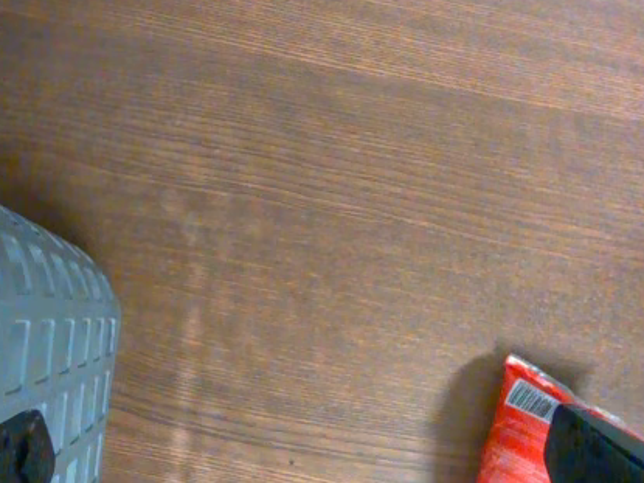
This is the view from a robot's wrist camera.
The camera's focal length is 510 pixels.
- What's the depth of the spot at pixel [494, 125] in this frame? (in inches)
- That's 14 inches.
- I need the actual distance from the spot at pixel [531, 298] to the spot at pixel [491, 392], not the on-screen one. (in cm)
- My estimate is 7 centimeters.
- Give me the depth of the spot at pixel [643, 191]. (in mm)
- Looks like 363 millimeters.
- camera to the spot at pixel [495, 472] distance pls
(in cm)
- That's 31 centimeters.
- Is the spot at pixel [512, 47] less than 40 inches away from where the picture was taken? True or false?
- true
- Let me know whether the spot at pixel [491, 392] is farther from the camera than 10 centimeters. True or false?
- true
